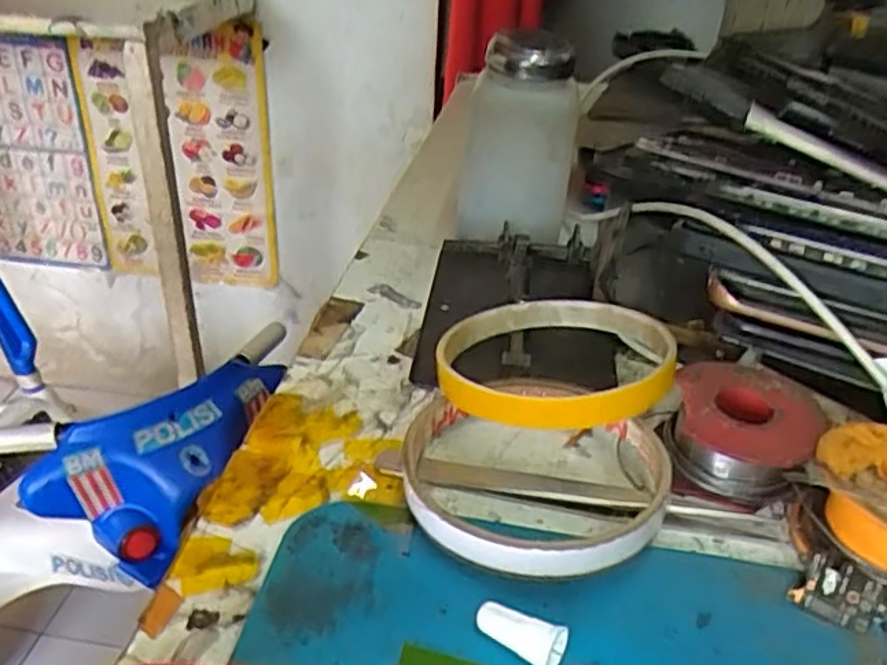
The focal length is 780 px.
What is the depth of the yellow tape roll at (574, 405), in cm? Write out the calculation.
Edge pixels: (436, 364), (676, 364)
Physical size ~ 8.5 cm
Size in the image = 676 - 436 = 240 px
Distance from the camera = focal length * physical size / size in the image = 780 * 8.5 / 240 = 27.6 cm
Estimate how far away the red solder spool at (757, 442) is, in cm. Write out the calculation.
Edge pixels: (668, 429), (826, 429)
Physical size ~ 5.2 cm
Size in the image = 826 - 668 = 158 px
Distance from the camera = focal length * physical size / size in the image = 780 * 5.2 / 158 = 25.7 cm
